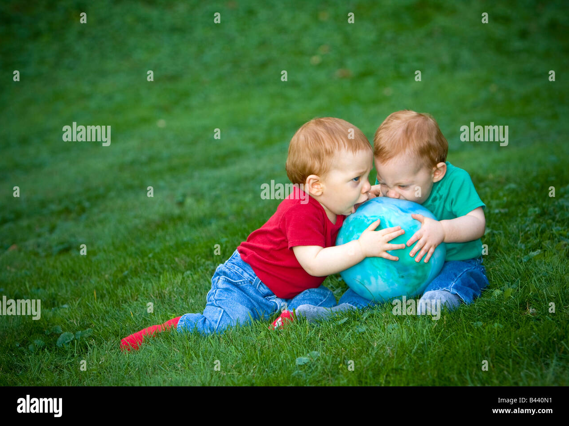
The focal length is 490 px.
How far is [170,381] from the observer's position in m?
3.28

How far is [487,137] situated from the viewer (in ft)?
37.3

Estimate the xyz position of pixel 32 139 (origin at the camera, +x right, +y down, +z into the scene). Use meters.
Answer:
(-7.58, -2.22, 14.87)

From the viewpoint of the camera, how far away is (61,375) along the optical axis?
3.58 meters

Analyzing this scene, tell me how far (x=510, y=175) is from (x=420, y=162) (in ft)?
12.3

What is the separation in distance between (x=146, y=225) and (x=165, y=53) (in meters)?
14.9

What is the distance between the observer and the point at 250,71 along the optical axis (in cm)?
1838

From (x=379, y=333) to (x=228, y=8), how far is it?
21842mm

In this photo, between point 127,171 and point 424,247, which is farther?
point 127,171

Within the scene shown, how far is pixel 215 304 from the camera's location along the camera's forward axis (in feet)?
13.3

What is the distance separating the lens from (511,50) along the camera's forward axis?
1814 cm

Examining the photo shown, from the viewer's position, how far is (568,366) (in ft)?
9.22

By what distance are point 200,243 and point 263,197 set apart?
1.91m

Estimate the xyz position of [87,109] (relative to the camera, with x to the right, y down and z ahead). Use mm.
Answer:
(-6557, -3434, 16440)

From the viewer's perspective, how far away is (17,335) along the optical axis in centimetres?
427

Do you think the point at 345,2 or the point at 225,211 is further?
the point at 345,2

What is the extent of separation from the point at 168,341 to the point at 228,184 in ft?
17.0

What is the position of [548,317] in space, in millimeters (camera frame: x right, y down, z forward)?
(1749, 696, 3273)

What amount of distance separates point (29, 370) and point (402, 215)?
3.02m

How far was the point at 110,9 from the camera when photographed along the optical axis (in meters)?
22.8
